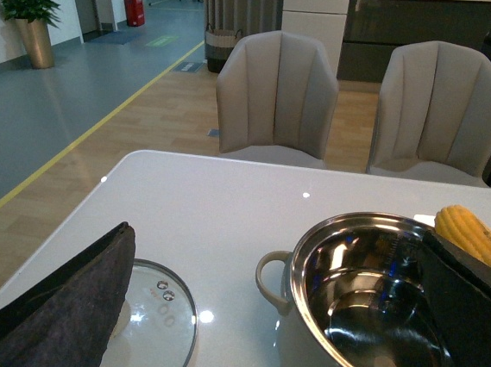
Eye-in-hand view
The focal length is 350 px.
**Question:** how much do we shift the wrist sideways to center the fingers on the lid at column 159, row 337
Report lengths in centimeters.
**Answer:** left by 12

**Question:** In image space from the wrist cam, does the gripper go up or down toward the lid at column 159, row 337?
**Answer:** down

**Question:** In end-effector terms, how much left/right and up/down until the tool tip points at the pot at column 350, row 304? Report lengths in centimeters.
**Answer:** right by 13 and down by 31

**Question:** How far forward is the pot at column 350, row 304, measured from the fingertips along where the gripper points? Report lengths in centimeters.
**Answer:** 22

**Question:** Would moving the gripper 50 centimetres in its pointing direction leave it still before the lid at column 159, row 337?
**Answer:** No.

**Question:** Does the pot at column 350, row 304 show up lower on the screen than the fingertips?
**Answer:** Yes.

